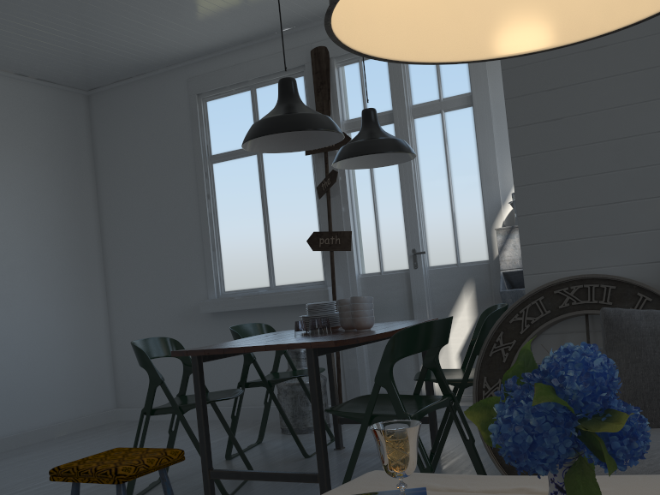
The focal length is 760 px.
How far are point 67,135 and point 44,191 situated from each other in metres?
0.73

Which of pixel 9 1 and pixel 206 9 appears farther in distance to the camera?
pixel 206 9

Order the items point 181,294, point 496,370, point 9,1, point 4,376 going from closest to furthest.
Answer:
point 496,370
point 9,1
point 4,376
point 181,294

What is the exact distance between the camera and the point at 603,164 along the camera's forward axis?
3.63 metres

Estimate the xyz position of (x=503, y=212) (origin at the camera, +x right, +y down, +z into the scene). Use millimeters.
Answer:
(1422, -282, 6240)

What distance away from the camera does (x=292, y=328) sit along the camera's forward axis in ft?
23.7

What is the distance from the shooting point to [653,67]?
11.6 feet

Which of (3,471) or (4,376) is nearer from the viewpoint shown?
(3,471)

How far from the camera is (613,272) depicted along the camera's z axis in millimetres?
3599

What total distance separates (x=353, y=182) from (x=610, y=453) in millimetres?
5985

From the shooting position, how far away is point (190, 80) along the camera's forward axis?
7793 millimetres

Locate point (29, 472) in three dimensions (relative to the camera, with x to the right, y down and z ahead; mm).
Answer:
(-2367, 1770, 5899)

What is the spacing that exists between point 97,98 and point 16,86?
0.96 m

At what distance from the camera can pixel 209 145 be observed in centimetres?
776

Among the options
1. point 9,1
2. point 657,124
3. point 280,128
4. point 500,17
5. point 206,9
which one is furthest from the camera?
point 206,9

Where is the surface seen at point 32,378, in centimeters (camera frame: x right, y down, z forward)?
(-292, 129, 740)

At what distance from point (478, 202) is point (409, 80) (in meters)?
1.25

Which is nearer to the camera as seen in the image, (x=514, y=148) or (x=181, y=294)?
(x=514, y=148)

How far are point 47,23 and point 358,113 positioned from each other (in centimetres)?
278

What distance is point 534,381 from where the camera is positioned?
106cm

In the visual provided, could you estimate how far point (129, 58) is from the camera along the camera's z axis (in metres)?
7.56

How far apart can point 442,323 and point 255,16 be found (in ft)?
13.4

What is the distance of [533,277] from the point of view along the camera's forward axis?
12.4 ft
